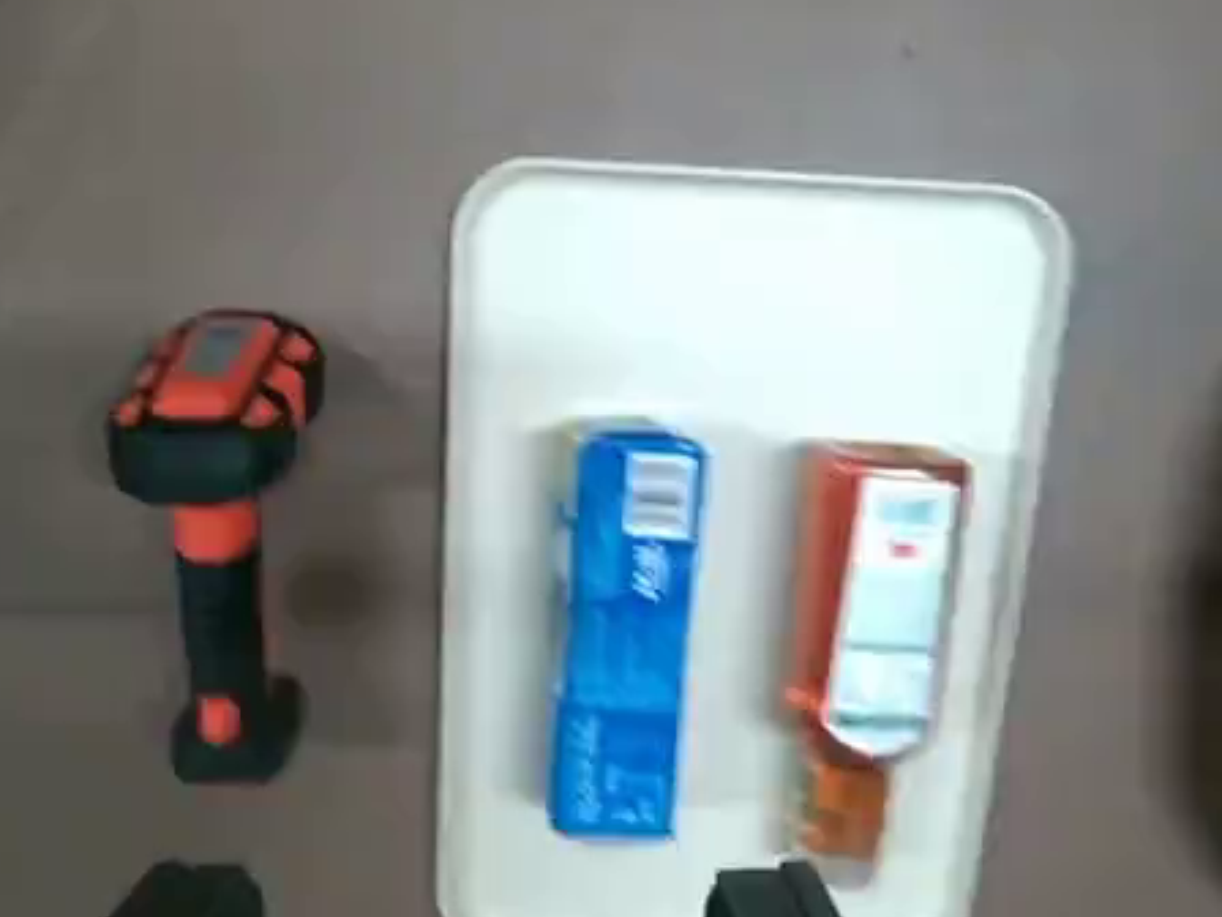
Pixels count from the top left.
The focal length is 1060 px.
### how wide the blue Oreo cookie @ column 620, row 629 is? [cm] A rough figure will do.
It's about 5 centimetres across.

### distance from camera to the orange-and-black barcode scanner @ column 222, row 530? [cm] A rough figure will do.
That's 40 centimetres.

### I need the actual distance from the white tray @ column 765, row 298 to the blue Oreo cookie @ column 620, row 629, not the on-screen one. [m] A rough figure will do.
Roughly 0.16 metres in a straight line.

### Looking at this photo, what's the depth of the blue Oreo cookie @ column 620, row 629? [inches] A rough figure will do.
Roughly 17 inches.

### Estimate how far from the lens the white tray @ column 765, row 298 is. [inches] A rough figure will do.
Its depth is about 18 inches.

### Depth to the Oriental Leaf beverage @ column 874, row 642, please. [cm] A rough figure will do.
It's 44 centimetres away.

